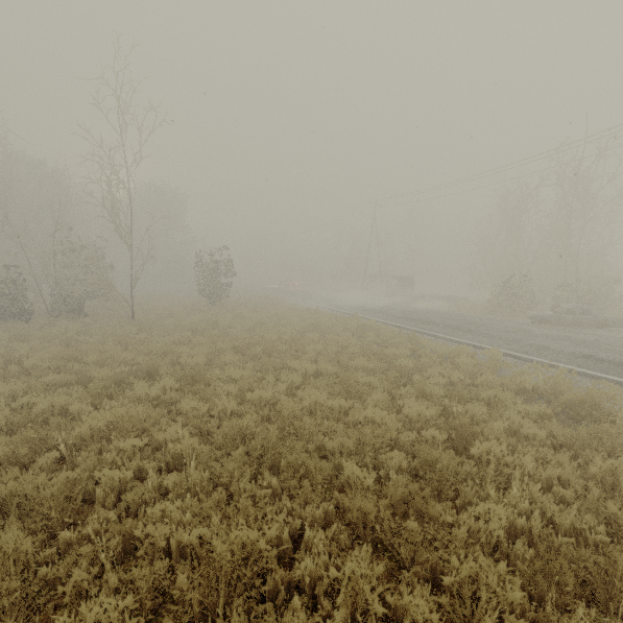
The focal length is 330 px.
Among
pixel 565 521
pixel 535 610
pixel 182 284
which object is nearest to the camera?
pixel 535 610

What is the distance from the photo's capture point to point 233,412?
289 inches

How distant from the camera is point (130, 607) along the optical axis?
2.73m

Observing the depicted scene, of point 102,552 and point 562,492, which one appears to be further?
point 562,492

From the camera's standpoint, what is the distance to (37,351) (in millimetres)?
12121

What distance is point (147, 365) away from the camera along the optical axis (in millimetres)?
9331

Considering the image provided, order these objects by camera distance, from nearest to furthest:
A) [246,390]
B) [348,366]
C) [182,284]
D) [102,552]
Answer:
1. [102,552]
2. [246,390]
3. [348,366]
4. [182,284]

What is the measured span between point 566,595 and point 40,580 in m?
5.32

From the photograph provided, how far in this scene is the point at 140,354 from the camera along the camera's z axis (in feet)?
38.3

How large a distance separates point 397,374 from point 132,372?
293 inches

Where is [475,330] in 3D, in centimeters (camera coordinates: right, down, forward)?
(787, 93, 1605)

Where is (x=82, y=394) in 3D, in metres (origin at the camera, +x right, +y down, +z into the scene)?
(-5.24, 1.93, 7.61)

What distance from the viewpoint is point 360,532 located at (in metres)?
3.95

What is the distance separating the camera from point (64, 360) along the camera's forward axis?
1078 cm

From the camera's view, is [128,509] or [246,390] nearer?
[128,509]

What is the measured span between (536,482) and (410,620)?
10.3ft

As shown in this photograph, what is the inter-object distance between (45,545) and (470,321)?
18.9 meters

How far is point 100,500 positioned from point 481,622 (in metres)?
4.62

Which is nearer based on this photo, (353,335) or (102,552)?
(102,552)

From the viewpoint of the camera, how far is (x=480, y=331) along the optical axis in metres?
15.8

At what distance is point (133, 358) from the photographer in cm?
1143

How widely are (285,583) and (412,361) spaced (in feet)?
25.1

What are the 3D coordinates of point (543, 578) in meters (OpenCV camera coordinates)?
(2.30, 2.66, 3.29)
